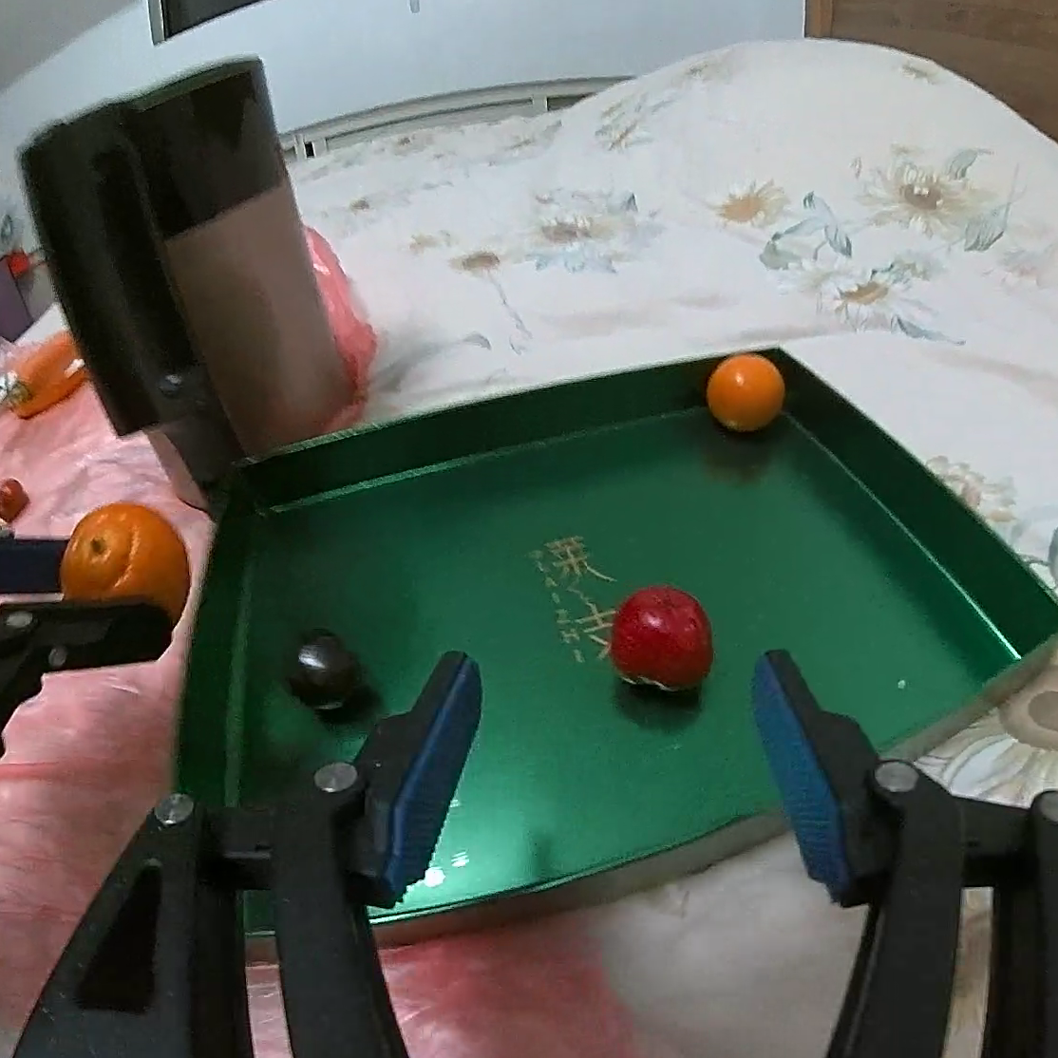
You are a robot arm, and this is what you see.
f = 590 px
Query: Rebuilding this photo as paper cutout layers, should the round orange citrus fruit at (746, 388) be placed in front of the red apple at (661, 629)?
Result: no
Query: Which direction of camera yaw, left or right, would take the round orange citrus fruit at (746, 388) farther from the middle of the image?
Result: left
